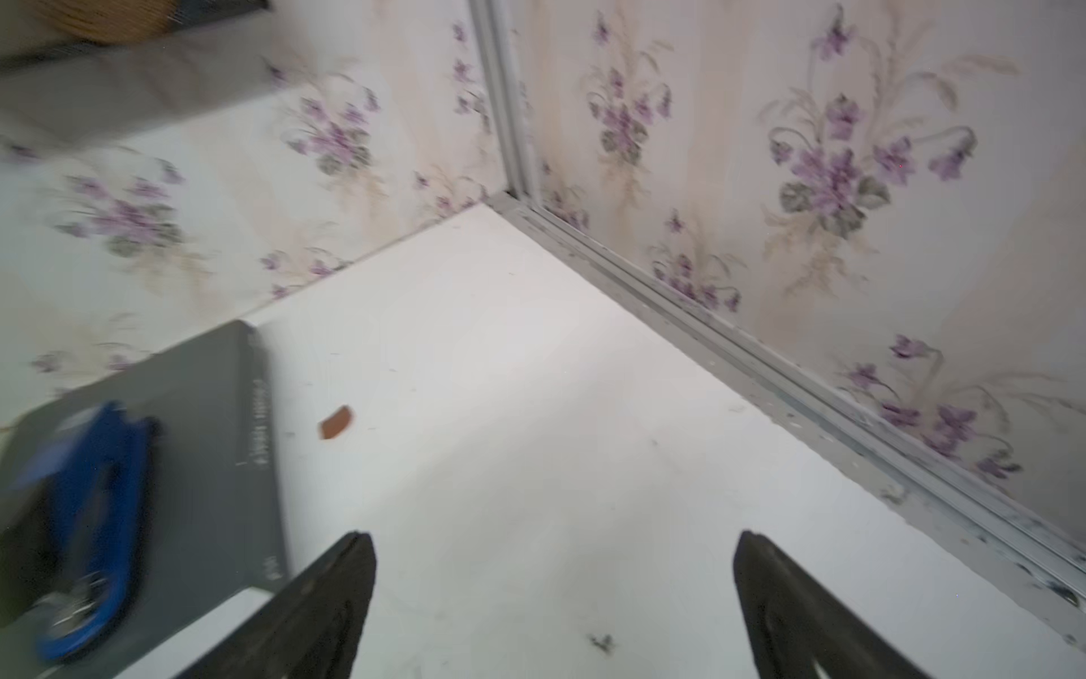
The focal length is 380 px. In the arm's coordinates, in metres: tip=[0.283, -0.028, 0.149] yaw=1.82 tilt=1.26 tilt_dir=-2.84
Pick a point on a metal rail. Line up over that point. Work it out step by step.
Metal rail: pixel (763, 365)
Where the gripper would land: (590, 654)
Error right in the image ≈ 0.164 m
Error up in the image ≈ 0.190 m
Image right, in the arm's axes = (cos(yaw), sin(yaw)) = (cos(1.82), sin(1.82)) = (-0.247, 0.969)
Image up, in the arm's axes = (-sin(yaw), cos(yaw)) = (-0.969, -0.247)
Move = error right × image right + error up × image up = 0.164 × (-0.247, 0.969) + 0.190 × (-0.969, -0.247) = (-0.225, 0.112) m
Goal = tip + move = (0.283, -0.028) + (-0.225, 0.112) = (0.058, 0.084) m
Length of the move = √((-0.225)² + 0.112²) = 0.251 m
Lined up already (within 0.02 m)? 0.251 ≥ 0.02, so no
